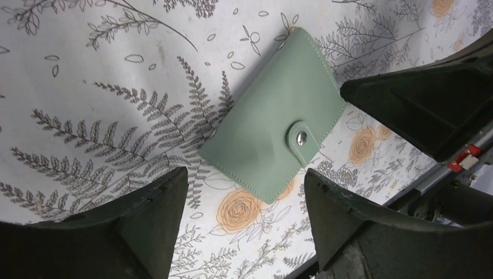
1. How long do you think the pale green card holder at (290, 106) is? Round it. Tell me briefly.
Probably 4 inches.
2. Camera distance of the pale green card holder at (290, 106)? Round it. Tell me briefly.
Roughly 7 inches from the viewpoint.
